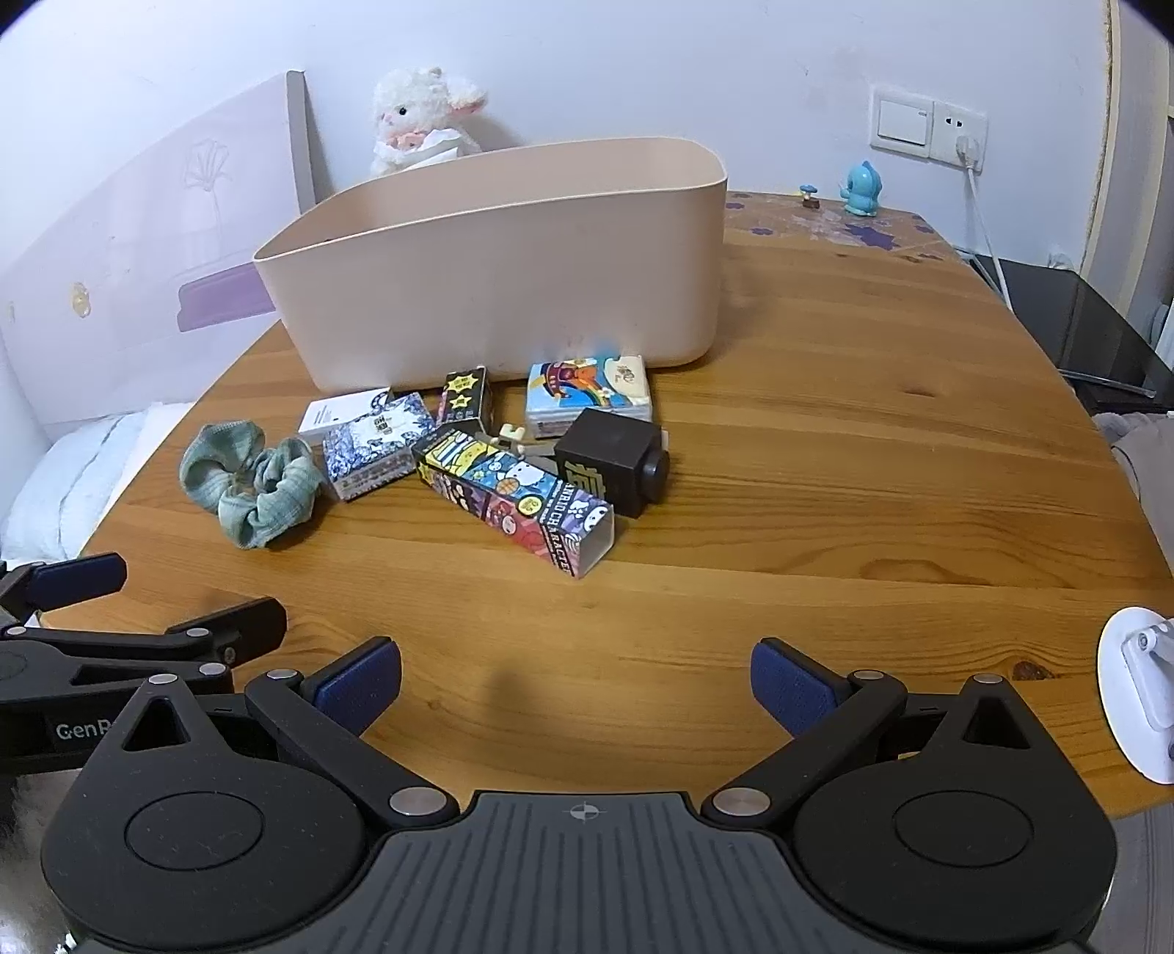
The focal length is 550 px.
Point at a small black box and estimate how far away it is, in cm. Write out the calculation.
Location: (613, 455)
Edges: (570, 428), (664, 485)
Size in the image = √((664 − 570)² + (485 − 428)²) = 110 px
Real size ≈ 5.1 cm
Depth = focal length × real size ÷ size in the image = 550 × 5.1 ÷ 110 = 25.5 cm
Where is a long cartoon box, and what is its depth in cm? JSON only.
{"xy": [564, 525], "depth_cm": 22.4}
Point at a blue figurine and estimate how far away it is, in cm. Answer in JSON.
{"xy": [862, 190], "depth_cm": 52.7}
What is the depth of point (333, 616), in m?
0.233
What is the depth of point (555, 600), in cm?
22.9
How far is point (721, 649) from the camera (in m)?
0.205
